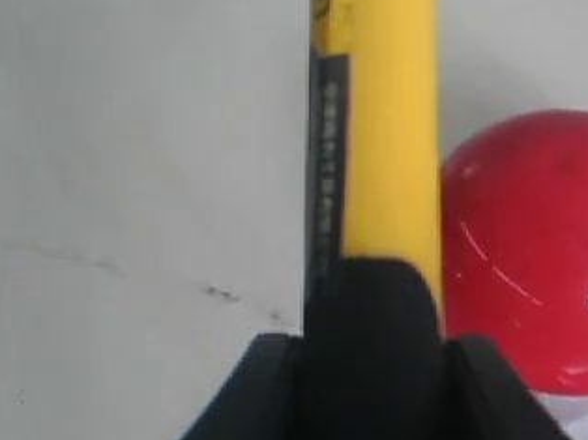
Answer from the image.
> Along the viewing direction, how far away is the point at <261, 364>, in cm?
approx. 10.1 cm
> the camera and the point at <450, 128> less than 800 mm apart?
yes
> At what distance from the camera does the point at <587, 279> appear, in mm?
approx. 240 mm
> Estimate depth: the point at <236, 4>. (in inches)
approx. 17.8 in
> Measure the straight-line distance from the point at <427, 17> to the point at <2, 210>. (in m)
approx. 0.332 m
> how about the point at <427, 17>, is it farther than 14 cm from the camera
no
